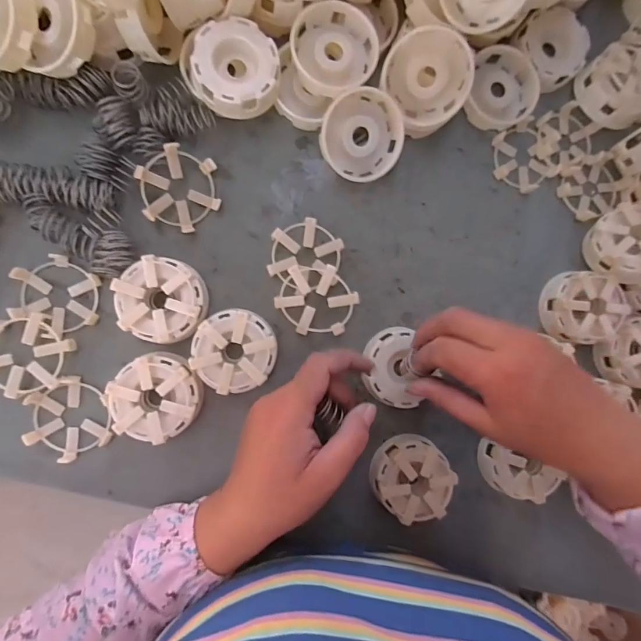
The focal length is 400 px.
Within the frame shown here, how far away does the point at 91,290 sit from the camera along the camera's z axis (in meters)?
0.315

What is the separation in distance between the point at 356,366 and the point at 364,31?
266 mm

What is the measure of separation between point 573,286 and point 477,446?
16.4cm

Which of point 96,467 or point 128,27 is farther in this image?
point 96,467

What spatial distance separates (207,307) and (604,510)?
1.028ft

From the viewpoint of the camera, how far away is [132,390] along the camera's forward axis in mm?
297

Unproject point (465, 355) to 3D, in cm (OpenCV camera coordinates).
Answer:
(9.4, 2.2, 25.8)

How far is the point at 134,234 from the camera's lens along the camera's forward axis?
315 millimetres

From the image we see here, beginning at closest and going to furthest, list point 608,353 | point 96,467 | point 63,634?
point 63,634 < point 96,467 < point 608,353

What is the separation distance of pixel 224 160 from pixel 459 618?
0.377 m

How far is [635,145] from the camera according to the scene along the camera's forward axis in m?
0.344

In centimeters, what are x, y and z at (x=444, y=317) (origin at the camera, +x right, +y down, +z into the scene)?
(8.7, -0.2, 27.7)

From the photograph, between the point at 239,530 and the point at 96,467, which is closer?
the point at 239,530

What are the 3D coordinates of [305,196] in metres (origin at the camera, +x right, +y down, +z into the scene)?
(-0.013, -0.106, 0.341)

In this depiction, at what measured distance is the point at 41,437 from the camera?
1.001ft

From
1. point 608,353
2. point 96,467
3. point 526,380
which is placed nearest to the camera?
point 526,380

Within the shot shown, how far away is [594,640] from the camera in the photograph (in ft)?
3.563

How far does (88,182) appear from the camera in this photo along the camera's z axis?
0.295 metres

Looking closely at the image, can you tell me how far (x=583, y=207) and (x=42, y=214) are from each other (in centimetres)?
46.1

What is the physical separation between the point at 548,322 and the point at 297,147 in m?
0.274

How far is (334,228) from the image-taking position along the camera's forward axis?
346 mm

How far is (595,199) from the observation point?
14.74 inches
